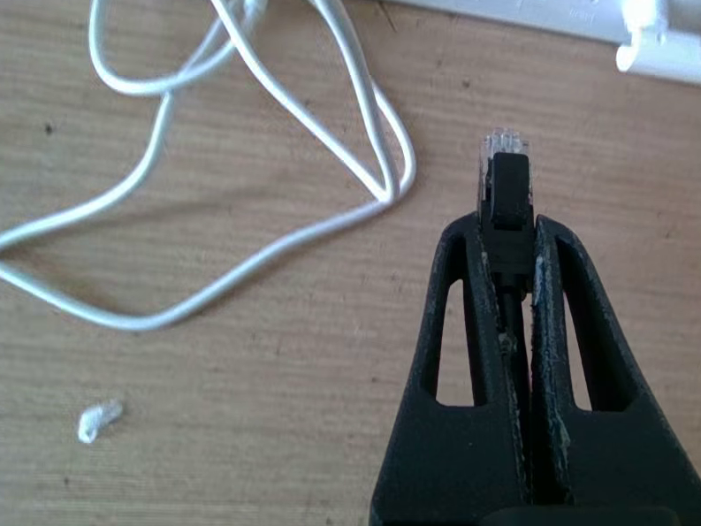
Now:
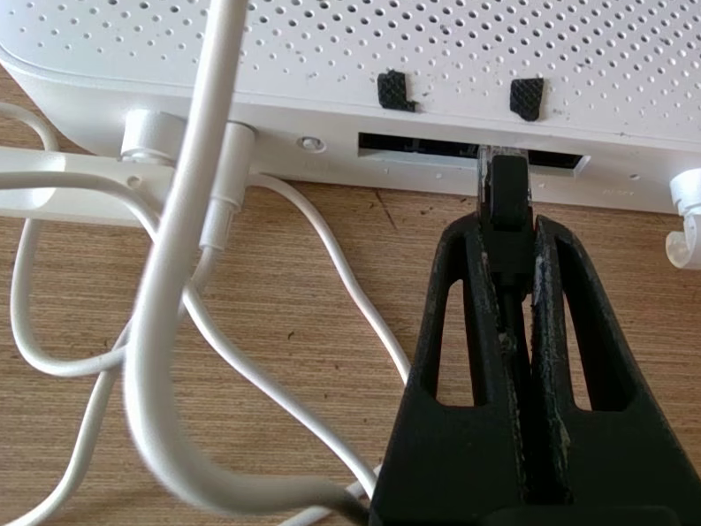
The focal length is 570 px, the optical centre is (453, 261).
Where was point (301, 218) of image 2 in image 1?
[319, 14]
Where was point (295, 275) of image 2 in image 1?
[314, 57]
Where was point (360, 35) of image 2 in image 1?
out of view
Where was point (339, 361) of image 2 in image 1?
[348, 123]
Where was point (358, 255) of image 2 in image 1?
[365, 48]
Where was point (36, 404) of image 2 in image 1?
[108, 128]
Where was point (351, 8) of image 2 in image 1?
out of view
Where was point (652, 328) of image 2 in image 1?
[601, 126]
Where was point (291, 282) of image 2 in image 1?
[310, 62]
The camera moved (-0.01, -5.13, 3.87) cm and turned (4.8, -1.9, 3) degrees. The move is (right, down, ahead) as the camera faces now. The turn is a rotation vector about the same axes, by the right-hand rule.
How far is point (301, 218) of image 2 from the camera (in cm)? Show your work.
Same point in image 1: (319, 14)
Lens distortion: small
Without the rotation = (319, 14) rotated by (-4.8, 1.9, -3) degrees = (332, 77)
Disparity in y = 77 - 218 = -141 px
Pixels from centre = 77 - 261 = -184 px
Depth = (focal length * move down - pixels from centre * move ahead) / disparity = (570 * (-5.13) - (-184) * 3.87) / (-141) = (-2924.1 - (-712.08)) / (-141) = -2212.02 / (-141) = 15.7 cm
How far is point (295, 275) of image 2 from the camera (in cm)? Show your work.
Same point in image 1: (314, 57)
Lens distortion: small
Without the rotation = (314, 57) rotated by (-4.8, 1.9, -3) degrees = (328, 117)
Disparity in y = 117 - 275 = -158 px
Pixels from centre = 117 - 261 = -144 px
Depth = (focal length * move down - pixels from centre * move ahead) / disparity = (570 * (-5.13) - (-144) * 3.87) / (-158) = (-2924.1 - (-557.28)) / (-158) = -2366.82 / (-158) = 15.0 cm
